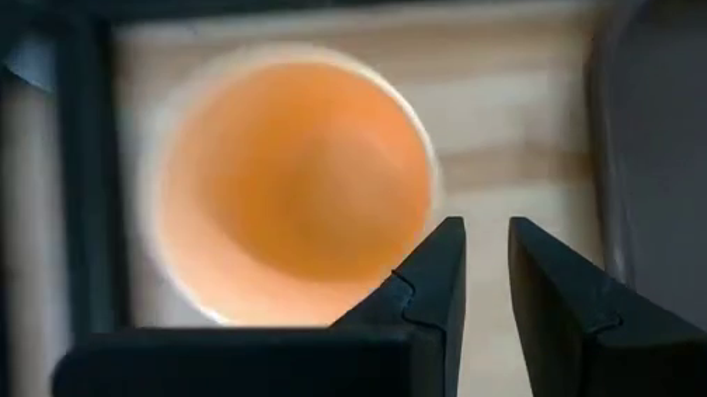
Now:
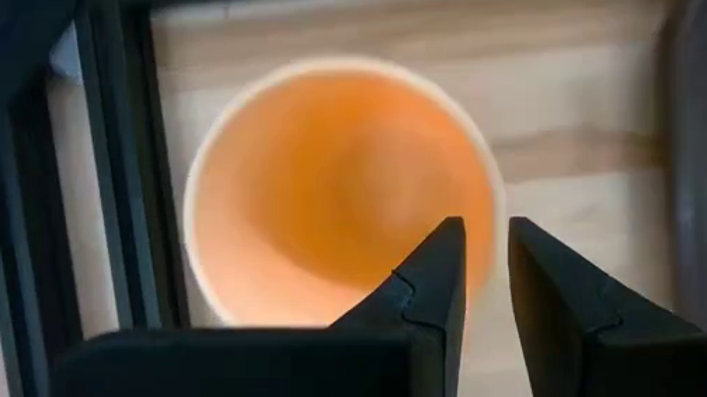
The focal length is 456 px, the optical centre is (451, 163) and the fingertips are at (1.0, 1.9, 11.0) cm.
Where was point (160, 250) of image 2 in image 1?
[111, 253]
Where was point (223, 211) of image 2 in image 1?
[187, 205]
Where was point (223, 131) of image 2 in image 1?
[187, 123]
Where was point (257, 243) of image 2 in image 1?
[219, 239]
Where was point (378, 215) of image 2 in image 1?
[333, 216]
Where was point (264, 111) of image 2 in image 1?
[228, 104]
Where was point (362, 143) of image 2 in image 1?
[319, 145]
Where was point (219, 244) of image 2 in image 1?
[185, 239]
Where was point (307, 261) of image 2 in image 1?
[269, 258]
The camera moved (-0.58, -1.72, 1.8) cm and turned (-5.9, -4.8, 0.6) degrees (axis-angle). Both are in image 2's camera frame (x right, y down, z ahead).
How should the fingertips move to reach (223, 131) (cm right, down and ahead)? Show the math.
In image 1: (187, 123)
Lens distortion: small
Corrected for the turn = (187, 123) rotated by (5.9, 4.8, -0.6) degrees = (232, 80)
Shift in y = 80 - 131 = -51 px
Pixels from centre = 80 - 163 = -83 px
Depth = (focal length × move down - pixels from centre × move ahead) / shift = (456 × (-1.72) - (-83) × 1.8) / (-51) = (-784.32 - (-149.4)) / (-51) = -634.92 / (-51) = 12.4 cm
Right of the camera = (x - centre x) × depth / focal length = (223 - 451) × 12.4 / 456 = -6.2 cm
Down from the camera = (y - centre y) × depth / focal length = (131 - 163) × 12.4 / 456 = -0.9 cm
Offset = (right, down, depth) - fingertips = (-6.2, -0.9, 12.4) - (1.0, 1.9, 11.0) = (-7.2, -2.8, 1.4) cm
Would closing now pinch that exact spot? no
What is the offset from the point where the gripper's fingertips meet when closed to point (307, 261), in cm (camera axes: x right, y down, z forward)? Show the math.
In image 1: (269, 258)
Lens distortion: small
Corrected for the turn = (269, 258) rotated by (5.9, 4.8, -0.6) degrees = (315, 209)
Shift in y = 209 - 261 = -52 px
Pixels from centre = 209 - 163 = 46 px
Depth = (focal length × move down - pixels from centre × move ahead) / shift = (456 × (-1.72) - 46 × 1.8) / (-52) = (-784.32 - 82.8) / (-52) = -867.12 / (-52) = 16.7 cm
Right of the camera = (x - centre x) × depth / focal length = (307 - 451) × 16.7 / 456 = -5.3 cm
Down from the camera = (y - centre y) × depth / focal length = (261 - 163) × 16.7 / 456 = 3.6 cm
Offset = (right, down, depth) - fingertips = (-5.3, 3.6, 16.7) - (1.0, 1.9, 11.0) = (-6.3, 1.7, 5.7) cm
Would closing now pinch that exact spot? no
